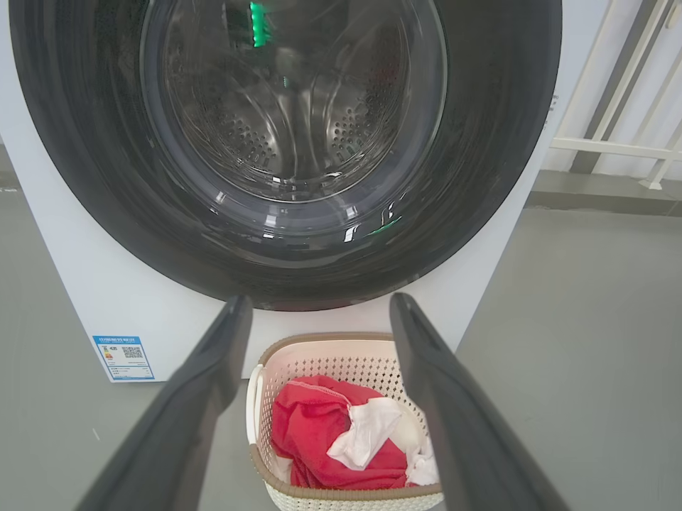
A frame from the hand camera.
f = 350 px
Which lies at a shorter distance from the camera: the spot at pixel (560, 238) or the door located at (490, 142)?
door located at (490, 142)
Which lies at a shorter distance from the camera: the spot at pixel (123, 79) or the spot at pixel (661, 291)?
spot at pixel (123, 79)
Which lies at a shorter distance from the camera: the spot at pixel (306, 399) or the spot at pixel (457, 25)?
spot at pixel (457, 25)
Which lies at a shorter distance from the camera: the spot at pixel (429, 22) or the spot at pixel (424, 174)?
spot at pixel (429, 22)
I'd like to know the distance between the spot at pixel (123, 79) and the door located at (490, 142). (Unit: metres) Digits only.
0.360
